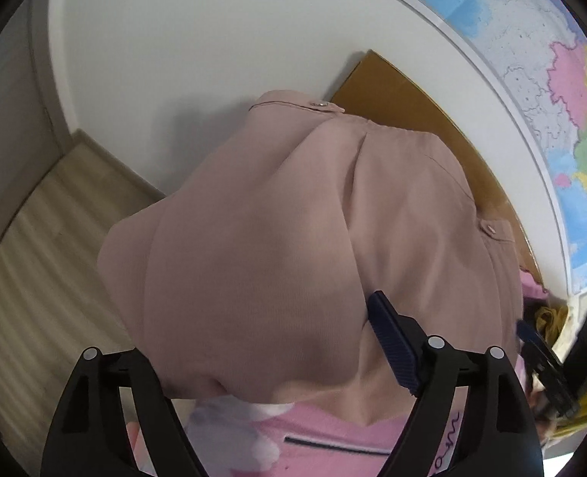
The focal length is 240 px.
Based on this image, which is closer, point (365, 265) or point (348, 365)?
point (348, 365)

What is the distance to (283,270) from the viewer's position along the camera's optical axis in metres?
0.09

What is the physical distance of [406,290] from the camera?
11.8 cm

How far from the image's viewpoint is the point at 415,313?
0.371 feet

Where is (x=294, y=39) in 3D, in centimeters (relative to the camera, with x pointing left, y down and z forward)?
(-0.2, -25.3, 22.0)

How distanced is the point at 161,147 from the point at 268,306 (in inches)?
23.09

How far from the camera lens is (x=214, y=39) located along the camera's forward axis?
0.802 ft

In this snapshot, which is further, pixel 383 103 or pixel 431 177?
pixel 383 103

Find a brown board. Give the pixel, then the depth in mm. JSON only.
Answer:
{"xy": [425, 113], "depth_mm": 222}

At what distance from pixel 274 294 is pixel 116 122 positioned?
2.426ft

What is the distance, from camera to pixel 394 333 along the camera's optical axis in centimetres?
8.0

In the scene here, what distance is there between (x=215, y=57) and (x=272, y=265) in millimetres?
361

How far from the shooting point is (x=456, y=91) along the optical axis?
188 millimetres

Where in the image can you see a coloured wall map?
(550, 94)

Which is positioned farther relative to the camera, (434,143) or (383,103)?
(383,103)

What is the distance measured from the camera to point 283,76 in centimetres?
27.0

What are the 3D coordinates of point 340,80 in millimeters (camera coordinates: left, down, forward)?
(-61, -202, 248)

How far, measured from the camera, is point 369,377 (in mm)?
100

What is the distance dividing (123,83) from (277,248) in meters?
0.61
